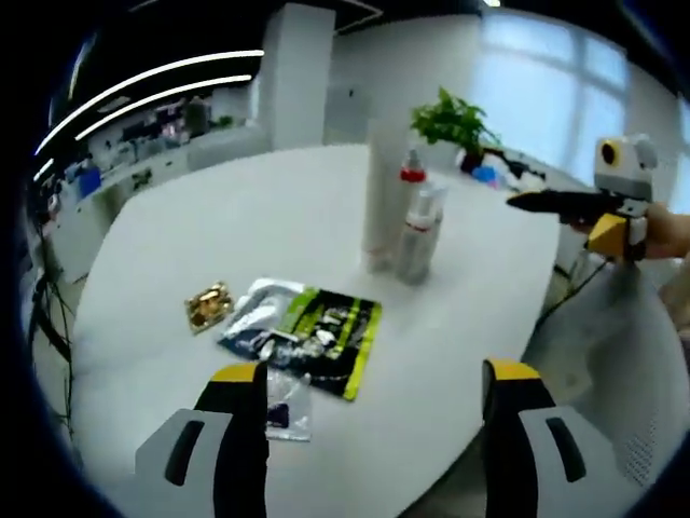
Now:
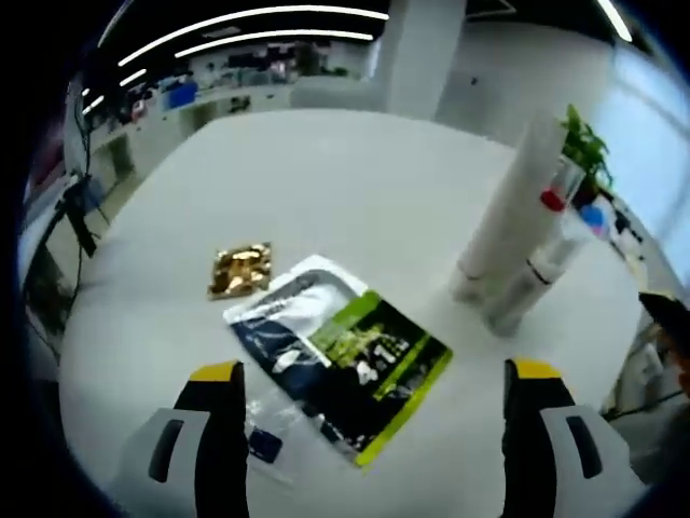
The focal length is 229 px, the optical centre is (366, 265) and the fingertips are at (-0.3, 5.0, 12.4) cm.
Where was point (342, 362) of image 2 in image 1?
[305, 335]
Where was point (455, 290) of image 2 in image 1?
[368, 265]
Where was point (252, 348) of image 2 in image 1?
[240, 350]
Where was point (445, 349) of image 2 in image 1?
[374, 303]
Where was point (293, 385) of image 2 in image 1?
[279, 362]
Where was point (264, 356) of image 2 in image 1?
[251, 352]
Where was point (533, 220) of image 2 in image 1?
[400, 194]
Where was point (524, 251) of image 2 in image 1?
[401, 217]
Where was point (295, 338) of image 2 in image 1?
[267, 332]
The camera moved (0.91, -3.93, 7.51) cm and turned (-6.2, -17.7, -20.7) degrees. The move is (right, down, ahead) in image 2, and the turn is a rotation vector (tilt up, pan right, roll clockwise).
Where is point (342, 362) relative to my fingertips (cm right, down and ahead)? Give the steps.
Same point in image 1: (305, 335)
Lens distortion: small
With the camera's turn undone = (305, 335) rotated by (6.2, 17.7, 20.7) degrees = (361, 295)
Shift in y = 295 - 362 = -67 px
Pixels from centre = 295 - 265 = 30 px
Depth = (focal length * move down - pixels from centre * move ahead) / shift = (229 * (-3.93) - 30 * 7.51) / (-67) = (-899.97 - 225.3) / (-67) = -1125.27 / (-67) = 16.8 cm
Right of the camera: about -1.9 cm
Down from the camera: about 7.6 cm
From the fingertips = (right, down, depth) - fingertips = (-1.9, 7.6, 16.8) - (-0.3, 5.0, 12.4) = (-1.6, 2.6, 4.4) cm
Between the fingers? no
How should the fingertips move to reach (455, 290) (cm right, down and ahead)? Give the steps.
Same point in image 1: (368, 265)
Lens distortion: small
With the camera's turn undone = (368, 265) rotated by (6.2, 17.7, 20.7) degrees = (444, 254)
Shift in y = 254 - 290 = -36 px
Pixels from centre = 254 - 265 = -11 px
Depth = (focal length * move down - pixels from centre * move ahead) / shift = (229 * (-3.93) - (-11) * 7.51) / (-36) = (-899.97 - (-82.61)) / (-36) = -817.36 / (-36) = 22.7 cm
Right of the camera: about 9.3 cm
Down from the camera: about 2.7 cm
From the fingertips = (right, down, depth) - fingertips = (9.3, 2.7, 22.7) - (-0.3, 5.0, 12.4) = (9.6, -2.3, 10.3) cm
Between the fingers? no
